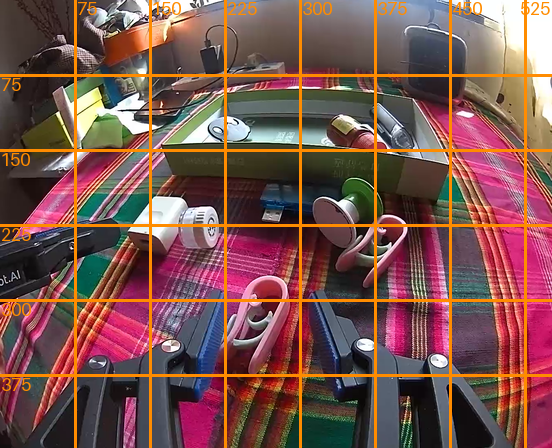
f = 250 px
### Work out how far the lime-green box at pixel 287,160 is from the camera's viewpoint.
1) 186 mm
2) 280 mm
1

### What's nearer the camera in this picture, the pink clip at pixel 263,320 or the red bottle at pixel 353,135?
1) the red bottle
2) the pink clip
2

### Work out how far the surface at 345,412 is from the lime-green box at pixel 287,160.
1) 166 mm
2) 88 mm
1

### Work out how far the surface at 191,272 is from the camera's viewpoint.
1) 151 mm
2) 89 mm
1

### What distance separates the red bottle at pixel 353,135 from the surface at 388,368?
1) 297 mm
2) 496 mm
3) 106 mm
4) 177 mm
4

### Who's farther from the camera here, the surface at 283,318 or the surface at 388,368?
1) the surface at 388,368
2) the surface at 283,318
2

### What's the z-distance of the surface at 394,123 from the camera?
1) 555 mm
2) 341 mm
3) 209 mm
3

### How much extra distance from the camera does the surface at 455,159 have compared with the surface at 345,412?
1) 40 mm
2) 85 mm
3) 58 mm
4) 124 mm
4

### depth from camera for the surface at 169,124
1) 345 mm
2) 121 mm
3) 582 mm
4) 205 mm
1

